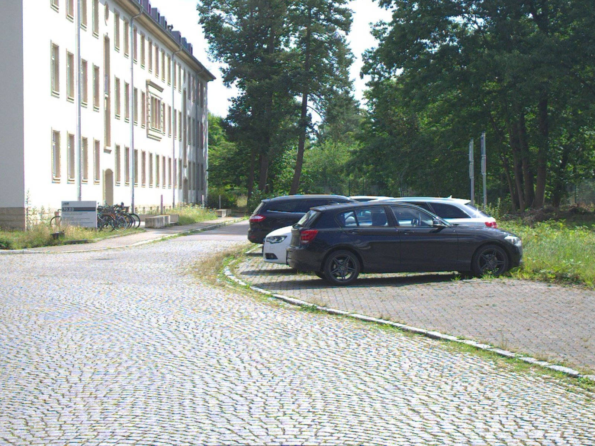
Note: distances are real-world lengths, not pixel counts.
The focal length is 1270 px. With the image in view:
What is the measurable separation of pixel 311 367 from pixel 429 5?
202 feet

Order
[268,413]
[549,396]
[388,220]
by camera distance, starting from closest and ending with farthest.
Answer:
[268,413] → [549,396] → [388,220]

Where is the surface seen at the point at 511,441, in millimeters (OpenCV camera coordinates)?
(1346, 1365, 8036)

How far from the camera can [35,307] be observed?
57.5 feet

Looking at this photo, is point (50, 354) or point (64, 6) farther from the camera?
point (64, 6)

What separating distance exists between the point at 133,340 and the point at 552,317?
5788 millimetres

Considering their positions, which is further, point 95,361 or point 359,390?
point 95,361

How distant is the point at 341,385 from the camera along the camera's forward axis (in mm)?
10343

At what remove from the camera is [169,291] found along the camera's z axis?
2031 centimetres

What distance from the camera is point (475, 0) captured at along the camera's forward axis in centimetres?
6642

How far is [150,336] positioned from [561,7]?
58763 millimetres

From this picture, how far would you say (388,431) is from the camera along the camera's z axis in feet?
27.4

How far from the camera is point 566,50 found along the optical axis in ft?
193

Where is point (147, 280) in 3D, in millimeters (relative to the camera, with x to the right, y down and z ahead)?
(-2721, 1030, 23088)

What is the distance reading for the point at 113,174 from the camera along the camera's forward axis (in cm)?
6253

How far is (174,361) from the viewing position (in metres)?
11.8

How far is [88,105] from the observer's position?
186 feet

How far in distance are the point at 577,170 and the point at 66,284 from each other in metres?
59.6

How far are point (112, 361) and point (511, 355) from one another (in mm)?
4111

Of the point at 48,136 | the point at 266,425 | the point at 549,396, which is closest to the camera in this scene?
the point at 266,425

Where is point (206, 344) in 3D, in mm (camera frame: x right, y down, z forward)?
(-942, 1253, 13178)

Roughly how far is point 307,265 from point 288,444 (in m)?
15.1

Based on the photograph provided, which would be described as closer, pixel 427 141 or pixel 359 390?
pixel 359 390
